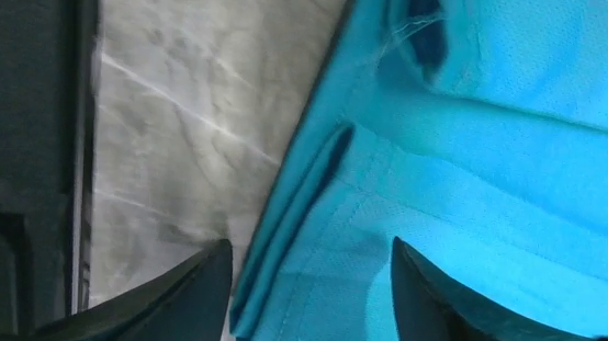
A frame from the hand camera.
Which way must you shift to be aligned with the cloth at column 509, row 155: left or right?
Answer:
right
please estimate depth for the cloth at column 509, row 155
Give it in cm. No need to be exact. Digits only.
Answer:
15
